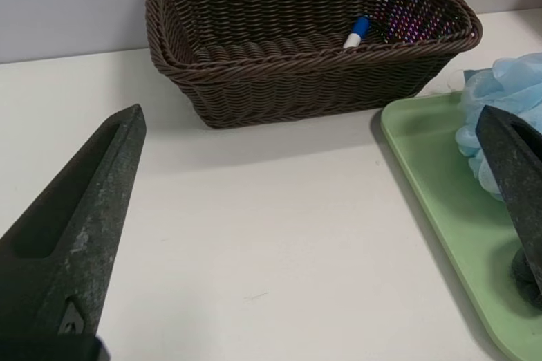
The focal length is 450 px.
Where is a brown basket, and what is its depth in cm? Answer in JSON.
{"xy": [251, 13], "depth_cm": 52.3}
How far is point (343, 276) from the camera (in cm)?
33.5
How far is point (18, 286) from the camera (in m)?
0.07
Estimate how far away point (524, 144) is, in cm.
9.9
